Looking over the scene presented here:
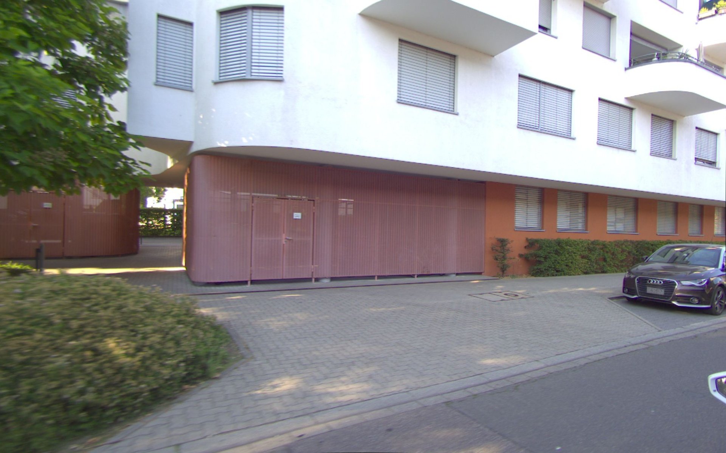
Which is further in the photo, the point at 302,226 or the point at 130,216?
the point at 130,216

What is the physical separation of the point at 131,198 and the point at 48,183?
8.21 meters

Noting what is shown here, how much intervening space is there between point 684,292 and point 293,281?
28.6ft

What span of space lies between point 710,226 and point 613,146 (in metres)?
12.7

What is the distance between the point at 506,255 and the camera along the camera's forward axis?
12587mm

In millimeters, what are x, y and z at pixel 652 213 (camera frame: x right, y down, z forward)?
(13607, -696, 17673)

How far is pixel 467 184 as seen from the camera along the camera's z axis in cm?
1239

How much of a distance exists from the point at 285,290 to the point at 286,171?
2.92 m

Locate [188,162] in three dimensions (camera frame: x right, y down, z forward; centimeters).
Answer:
(-440, -159, 925)

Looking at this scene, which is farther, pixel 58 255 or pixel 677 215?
pixel 677 215

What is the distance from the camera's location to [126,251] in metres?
13.9

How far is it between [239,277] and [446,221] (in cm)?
653

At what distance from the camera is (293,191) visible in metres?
9.64

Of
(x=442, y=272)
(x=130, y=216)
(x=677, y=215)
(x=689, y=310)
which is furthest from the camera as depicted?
(x=677, y=215)

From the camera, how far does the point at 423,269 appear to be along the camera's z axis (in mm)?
11569

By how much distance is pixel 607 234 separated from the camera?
15947 mm

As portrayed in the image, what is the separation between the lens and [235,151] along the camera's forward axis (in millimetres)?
8852

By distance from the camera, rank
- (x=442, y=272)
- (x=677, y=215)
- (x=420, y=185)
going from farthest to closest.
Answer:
(x=677, y=215) > (x=442, y=272) > (x=420, y=185)

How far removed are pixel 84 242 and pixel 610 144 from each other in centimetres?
1871

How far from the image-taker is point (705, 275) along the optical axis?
777 centimetres

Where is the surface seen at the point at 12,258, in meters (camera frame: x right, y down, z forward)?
(-11.50, 0.90, 12.11)

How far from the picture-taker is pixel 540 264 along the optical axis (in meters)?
12.9

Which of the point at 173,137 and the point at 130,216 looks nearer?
the point at 173,137
